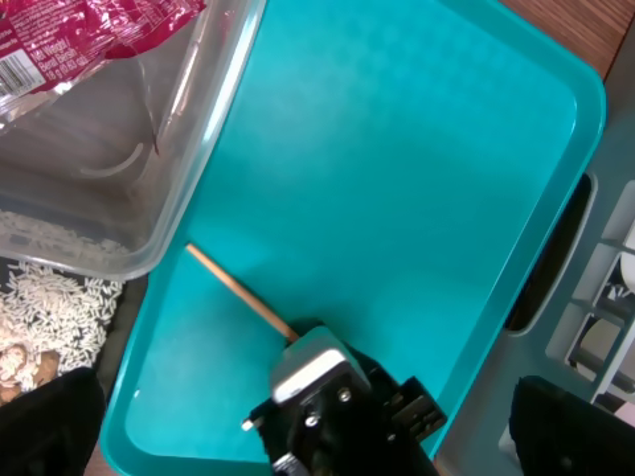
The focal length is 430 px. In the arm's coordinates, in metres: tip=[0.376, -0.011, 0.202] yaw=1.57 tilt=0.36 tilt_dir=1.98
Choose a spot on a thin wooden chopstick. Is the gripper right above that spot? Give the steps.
Thin wooden chopstick: pixel (237, 287)
Going straight down, the gripper lands at: (204, 196)
Offset right in the picture ≈ 0.019 m
Offset up in the picture ≈ -0.067 m
Picture right, in the arm's axes = (cos(yaw), sin(yaw)) = (cos(1.57), sin(1.57)) = (0.001, 1.000)
Picture up, in the arm's axes = (-sin(yaw), cos(yaw)) = (-1.000, 0.001)
Move = offset right × picture right + offset up × picture up = 0.019 × (0.001, 1.000) + (-0.067) × (-1.000, 0.001) = (0.067, 0.019) m
Goal = tip + move = (0.376, -0.011) + (0.067, 0.019) = (0.443, 0.008) m
Distance to move = √(0.067² + 0.019²) = 0.070 m
Lined up (within 0.02 m)? 0.070 ≥ 0.02, so no
